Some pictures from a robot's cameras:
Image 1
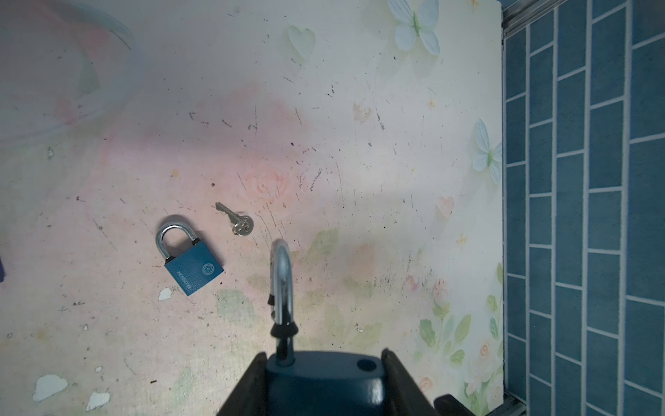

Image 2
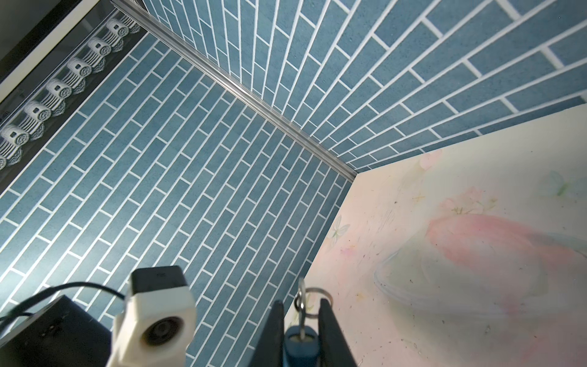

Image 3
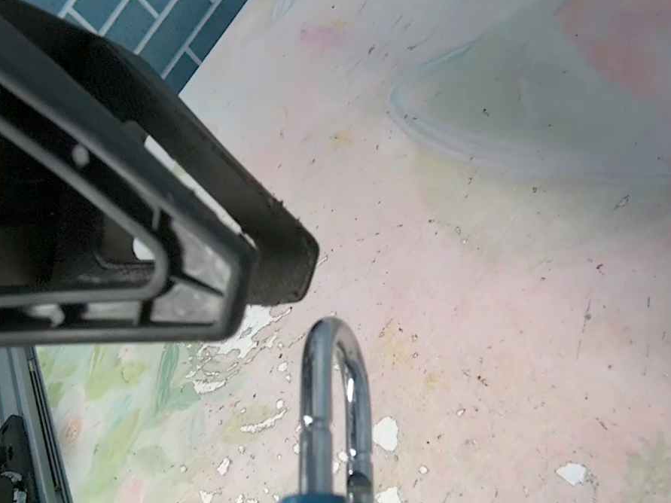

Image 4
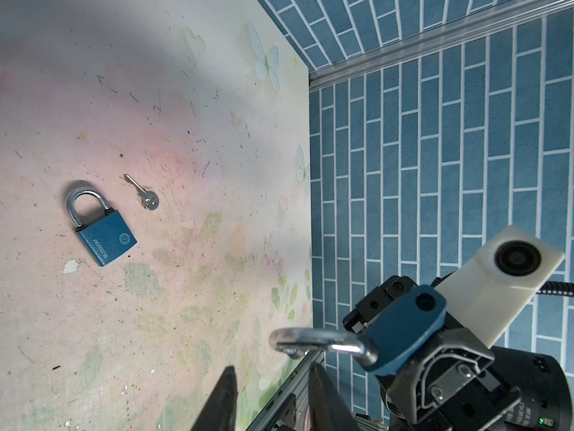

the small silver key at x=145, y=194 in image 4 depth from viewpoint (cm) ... 25.1
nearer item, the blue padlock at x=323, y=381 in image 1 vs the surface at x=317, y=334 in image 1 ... blue padlock at x=323, y=381 in image 1
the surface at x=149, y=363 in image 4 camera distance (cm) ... 24.3
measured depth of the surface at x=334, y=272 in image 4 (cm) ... 70.8
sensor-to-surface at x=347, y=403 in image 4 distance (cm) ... 69.9
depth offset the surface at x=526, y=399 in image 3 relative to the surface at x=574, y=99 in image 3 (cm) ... -6.8
